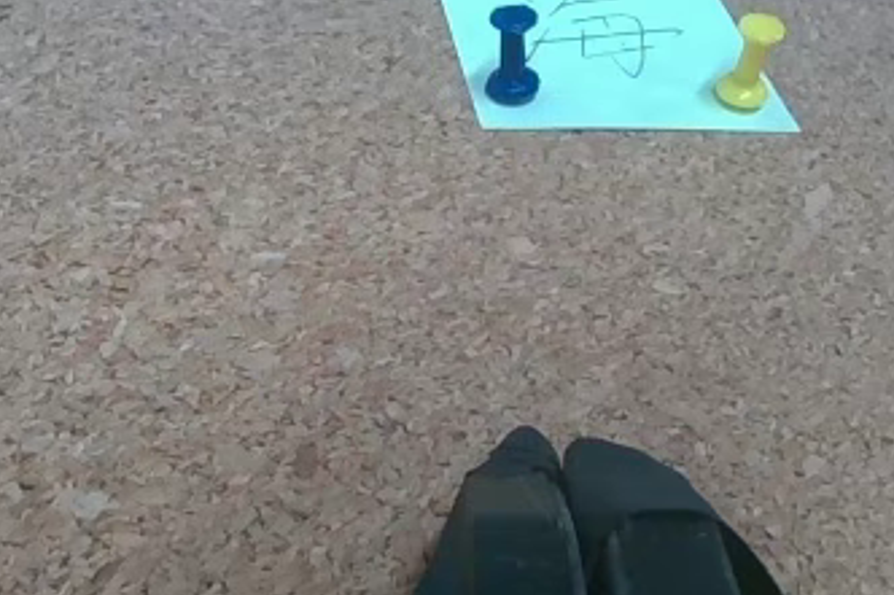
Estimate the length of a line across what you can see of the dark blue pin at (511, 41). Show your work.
Physical span: about 1.4 cm
Edge pixels: (511, 6), (511, 103)
Span in the image = 103 - 6 = 97 px
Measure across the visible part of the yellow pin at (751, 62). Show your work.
Physical span: about 1.5 cm
Edge pixels: (733, 108), (772, 13)
Span in the image = sqrt((772 - 733)^2 + (108 - 13)^2) = 103 px
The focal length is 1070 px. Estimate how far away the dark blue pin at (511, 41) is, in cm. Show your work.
Distance = focal length * physical span / span in the image = 1070 * 1.4 / 97 = 15.4 cm
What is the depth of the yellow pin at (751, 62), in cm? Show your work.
Distance = focal length * physical span / span in the image = 1070 * 1.5 / 103 = 15.6 cm
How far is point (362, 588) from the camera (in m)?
0.101
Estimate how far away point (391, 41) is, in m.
0.164
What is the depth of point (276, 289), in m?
0.126
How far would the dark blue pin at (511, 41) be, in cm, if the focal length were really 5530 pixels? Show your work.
Distance = focal length * physical span / span in the image = 5530 * 1.4 / 97 = 79.8 cm
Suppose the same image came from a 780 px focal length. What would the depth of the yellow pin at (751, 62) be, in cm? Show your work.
Distance = focal length * physical span / span in the image = 780 * 1.5 / 103 = 11.4 cm
